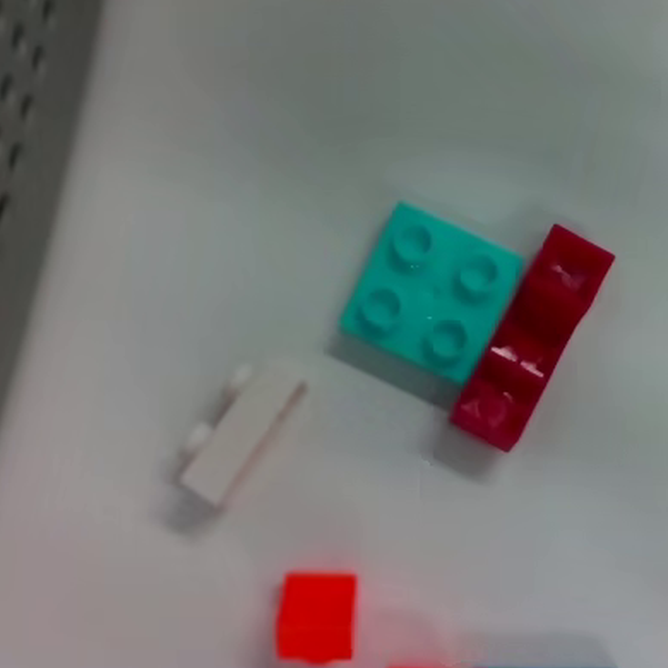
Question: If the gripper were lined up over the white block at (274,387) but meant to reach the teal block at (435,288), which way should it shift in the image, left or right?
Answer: right

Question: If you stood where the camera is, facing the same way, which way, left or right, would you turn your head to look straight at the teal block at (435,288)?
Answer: right

